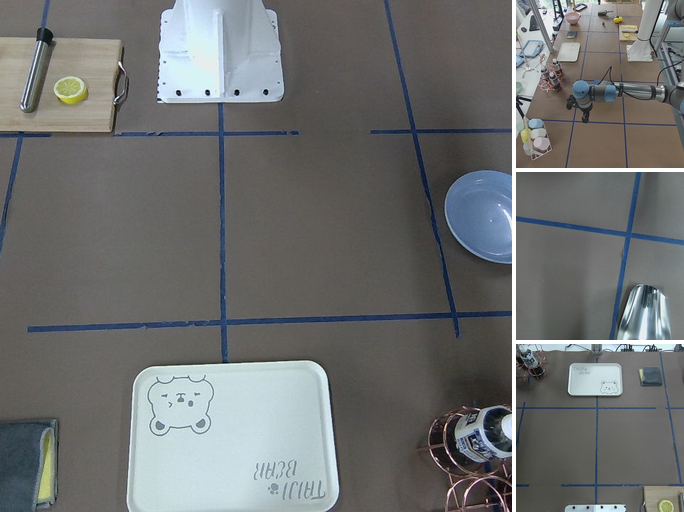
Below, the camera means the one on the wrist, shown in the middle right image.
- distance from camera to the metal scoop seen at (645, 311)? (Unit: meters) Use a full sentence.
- Along the camera's viewing axis, the metal scoop seen at (645, 311) is 0.32 m out.
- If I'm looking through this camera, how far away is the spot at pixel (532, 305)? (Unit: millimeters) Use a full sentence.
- The distance from the camera to the spot at pixel (532, 305) is 333 mm.
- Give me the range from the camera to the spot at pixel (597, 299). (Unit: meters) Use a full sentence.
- Looking through the camera, the spot at pixel (597, 299) is about 0.33 m away.
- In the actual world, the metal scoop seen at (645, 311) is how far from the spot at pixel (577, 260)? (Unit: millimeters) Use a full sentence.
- As the crow flies, the metal scoop seen at (645, 311) to the spot at pixel (577, 260) is 170 mm.
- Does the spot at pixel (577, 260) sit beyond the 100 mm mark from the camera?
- Yes.
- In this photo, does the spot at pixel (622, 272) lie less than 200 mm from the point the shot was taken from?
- No.
